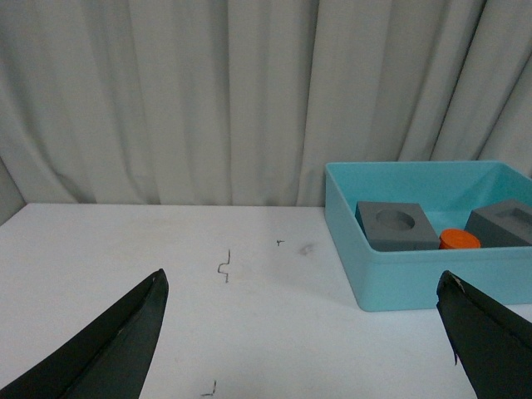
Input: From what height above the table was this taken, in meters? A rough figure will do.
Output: 0.33
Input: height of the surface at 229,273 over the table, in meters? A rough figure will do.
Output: 0.00
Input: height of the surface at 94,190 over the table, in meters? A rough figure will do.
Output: 0.03
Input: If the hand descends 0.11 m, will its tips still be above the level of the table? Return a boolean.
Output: true
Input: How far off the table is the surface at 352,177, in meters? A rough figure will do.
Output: 0.07
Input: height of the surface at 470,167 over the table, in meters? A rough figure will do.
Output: 0.09
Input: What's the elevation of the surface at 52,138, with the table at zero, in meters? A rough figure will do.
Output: 0.13
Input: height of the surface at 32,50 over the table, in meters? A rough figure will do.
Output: 0.27
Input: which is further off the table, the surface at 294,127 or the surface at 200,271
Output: surface at 294,127
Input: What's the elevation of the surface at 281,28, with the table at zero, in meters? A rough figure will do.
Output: 0.30
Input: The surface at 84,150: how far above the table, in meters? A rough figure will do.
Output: 0.12
